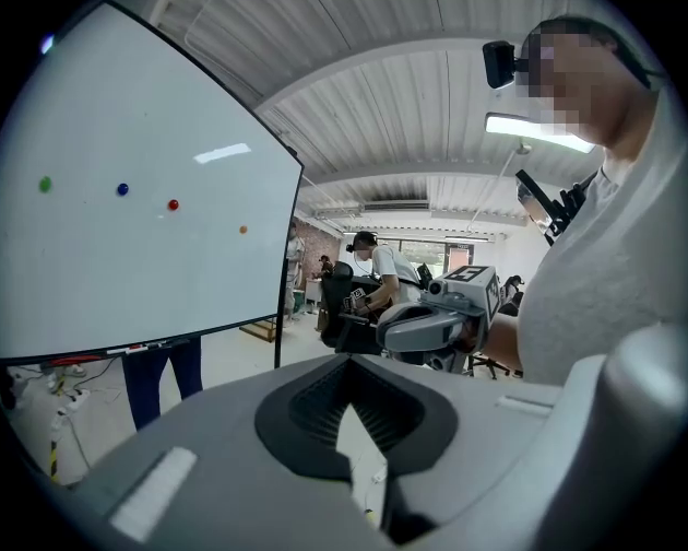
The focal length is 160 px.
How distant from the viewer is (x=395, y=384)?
63 millimetres

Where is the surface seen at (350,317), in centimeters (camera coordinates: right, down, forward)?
(4.8, 33.7, 129.4)

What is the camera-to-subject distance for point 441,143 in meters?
1.704

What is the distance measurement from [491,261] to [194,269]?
587.5 centimetres

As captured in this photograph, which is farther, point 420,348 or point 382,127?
point 382,127

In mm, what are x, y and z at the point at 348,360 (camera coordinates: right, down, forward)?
(3, 56, 102)

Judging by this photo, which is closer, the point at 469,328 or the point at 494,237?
the point at 469,328

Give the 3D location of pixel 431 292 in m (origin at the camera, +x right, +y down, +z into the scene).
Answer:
(0.125, 0.024, 0.217)

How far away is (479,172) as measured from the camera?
1.807 meters

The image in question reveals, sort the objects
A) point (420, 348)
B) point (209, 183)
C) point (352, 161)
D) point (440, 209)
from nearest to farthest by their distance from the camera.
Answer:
point (420, 348)
point (209, 183)
point (352, 161)
point (440, 209)

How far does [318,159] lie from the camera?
2.591 meters

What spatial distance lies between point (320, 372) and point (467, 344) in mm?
192

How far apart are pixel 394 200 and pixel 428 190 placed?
0.818 metres

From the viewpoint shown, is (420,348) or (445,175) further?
(445,175)

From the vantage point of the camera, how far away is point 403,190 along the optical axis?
128.42 inches

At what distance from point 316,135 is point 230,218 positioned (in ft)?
7.747

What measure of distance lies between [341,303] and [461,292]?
4.673ft

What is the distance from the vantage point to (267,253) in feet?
2.545

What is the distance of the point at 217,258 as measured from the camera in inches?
20.75

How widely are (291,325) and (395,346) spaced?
3.394 metres

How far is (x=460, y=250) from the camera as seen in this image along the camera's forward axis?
4.277 m

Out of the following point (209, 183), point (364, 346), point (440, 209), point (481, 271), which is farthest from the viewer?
point (440, 209)

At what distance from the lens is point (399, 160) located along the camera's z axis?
2.302 m
